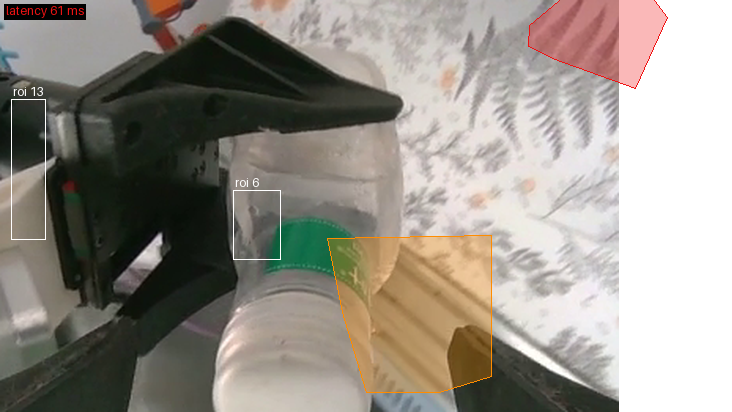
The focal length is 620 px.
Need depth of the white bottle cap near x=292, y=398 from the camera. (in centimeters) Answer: ~14.7 centimeters
